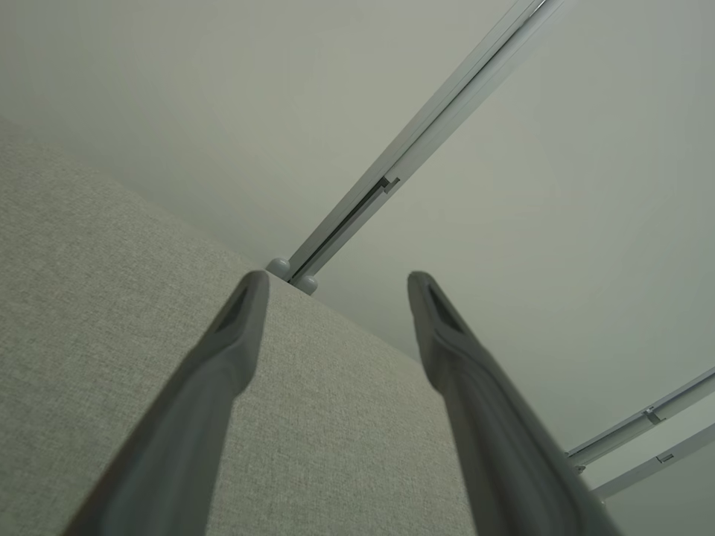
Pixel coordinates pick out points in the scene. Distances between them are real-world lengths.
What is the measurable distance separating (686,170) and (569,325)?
0.390 m

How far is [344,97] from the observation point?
22.24 inches

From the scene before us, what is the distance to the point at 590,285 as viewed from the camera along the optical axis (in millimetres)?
803

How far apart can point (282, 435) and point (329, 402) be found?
0.214 feet

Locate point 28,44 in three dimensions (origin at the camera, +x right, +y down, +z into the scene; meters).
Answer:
(-0.473, -0.323, 0.483)

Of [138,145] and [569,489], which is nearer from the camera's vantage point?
[569,489]

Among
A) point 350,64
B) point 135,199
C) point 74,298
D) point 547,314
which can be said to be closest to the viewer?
point 74,298

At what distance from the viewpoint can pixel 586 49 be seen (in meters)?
0.558

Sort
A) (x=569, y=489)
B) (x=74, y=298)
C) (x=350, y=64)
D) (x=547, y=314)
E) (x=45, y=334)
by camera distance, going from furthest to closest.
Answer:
(x=547, y=314), (x=350, y=64), (x=74, y=298), (x=45, y=334), (x=569, y=489)

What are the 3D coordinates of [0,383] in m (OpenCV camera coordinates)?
(-0.177, 0.057, 0.172)

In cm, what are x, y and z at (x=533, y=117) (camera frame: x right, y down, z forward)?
(29.5, -25.1, 60.7)

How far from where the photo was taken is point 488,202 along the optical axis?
682 millimetres

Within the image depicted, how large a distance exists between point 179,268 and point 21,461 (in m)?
0.185

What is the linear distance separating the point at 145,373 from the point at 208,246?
0.184 meters

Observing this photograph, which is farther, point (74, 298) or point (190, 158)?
point (190, 158)

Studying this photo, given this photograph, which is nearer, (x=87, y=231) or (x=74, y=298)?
(x=74, y=298)

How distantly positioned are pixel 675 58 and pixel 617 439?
1009 mm

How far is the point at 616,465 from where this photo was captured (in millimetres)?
1063

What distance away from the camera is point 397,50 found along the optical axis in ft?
1.760

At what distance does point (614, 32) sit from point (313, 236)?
588mm

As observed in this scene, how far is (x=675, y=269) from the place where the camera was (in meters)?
0.793

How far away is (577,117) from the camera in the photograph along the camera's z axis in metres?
0.611

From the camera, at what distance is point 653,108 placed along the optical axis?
2.006 ft
